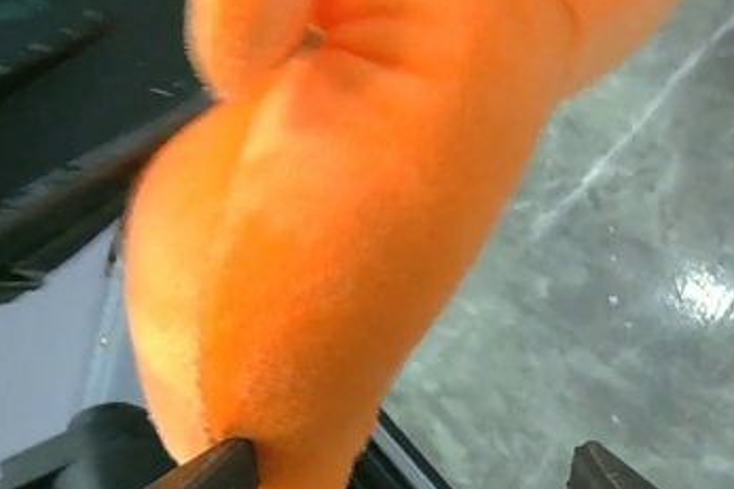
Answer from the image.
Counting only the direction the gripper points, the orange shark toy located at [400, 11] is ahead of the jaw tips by 1.7in.
